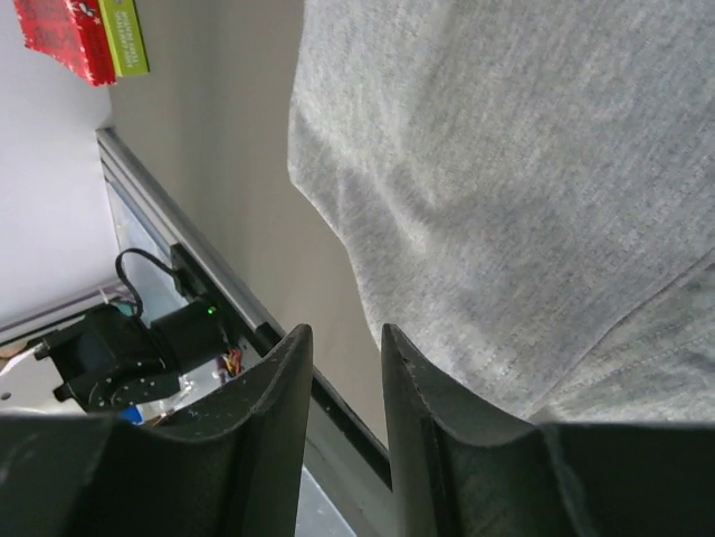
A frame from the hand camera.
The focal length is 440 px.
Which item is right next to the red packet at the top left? A yellow-green box
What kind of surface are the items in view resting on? They are resting on a plain, flat greyish-beige tabletop.
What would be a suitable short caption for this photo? Grey cloth in front of a black gripper
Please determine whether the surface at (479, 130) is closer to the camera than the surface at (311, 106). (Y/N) Y
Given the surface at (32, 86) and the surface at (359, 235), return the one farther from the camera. surface at (32, 86)
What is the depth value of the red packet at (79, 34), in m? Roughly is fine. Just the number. 0.33
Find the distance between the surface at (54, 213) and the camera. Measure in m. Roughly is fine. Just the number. 0.60
